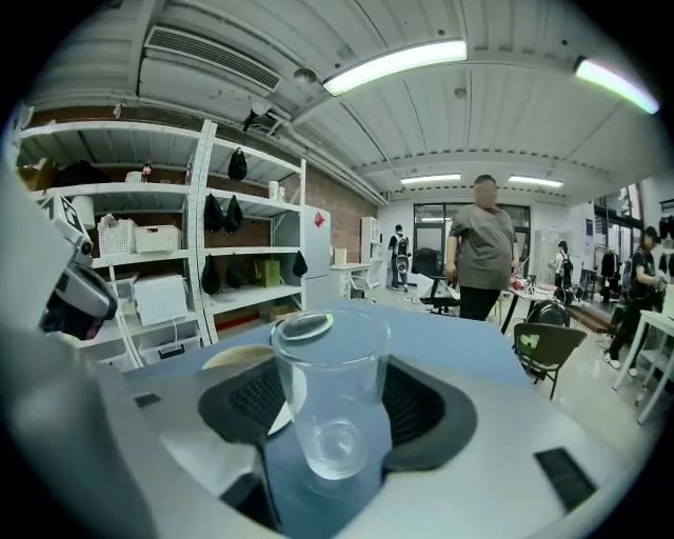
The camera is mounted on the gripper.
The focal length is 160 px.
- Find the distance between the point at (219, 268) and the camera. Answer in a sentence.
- In camera coordinates, the point at (219, 268) has a depth of 1.51 m.
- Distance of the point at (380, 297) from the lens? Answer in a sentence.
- From the viewpoint of this photo, the point at (380, 297) is 3.29 m away.
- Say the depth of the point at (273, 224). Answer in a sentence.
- Measured from the camera, the point at (273, 224) is 1.89 m away.
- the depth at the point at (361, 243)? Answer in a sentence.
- From the lens, the point at (361, 243) is about 3.92 m away.
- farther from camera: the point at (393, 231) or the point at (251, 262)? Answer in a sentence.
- Of the point at (393, 231) and the point at (251, 262), the more remote from the camera is the point at (393, 231).
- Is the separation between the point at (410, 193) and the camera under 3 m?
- No.
